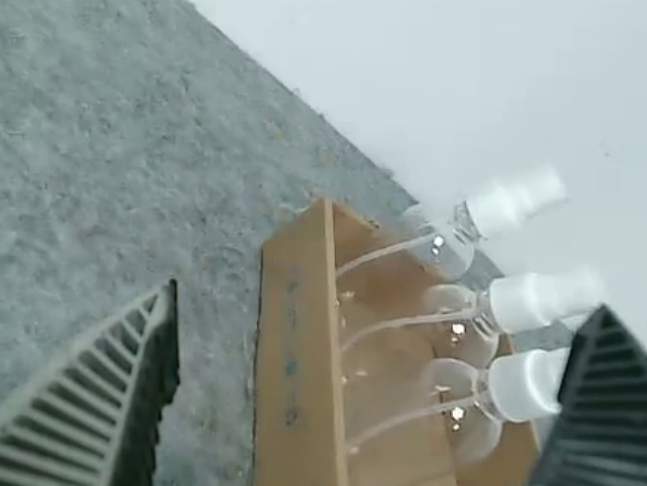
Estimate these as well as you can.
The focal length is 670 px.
Give the depth of the point at (230, 338) relative to the camera. Report lengths in cm.
About 28.3 cm
Quick check: how far is the point at (298, 168) from the point at (577, 377), in cm?
About 28.7 cm
The point at (577, 377) and the point at (298, 168): which one is nearer to the camera?
The point at (577, 377)
How far does the camera sit from the point at (232, 444), in cm?
About 26.0 cm
Am I right that the point at (546, 115) is closer to the camera than the point at (42, 175), or not? Yes or no?
No
depth from camera for the point at (142, 268)
Report lengths in cm.
About 26.9 cm
How far off is the point at (232, 444) from the point at (230, 338), in cm?
About 4.4 cm
What distance separates the point at (42, 175) from the point at (142, 268), in cm?
About 5.4 cm
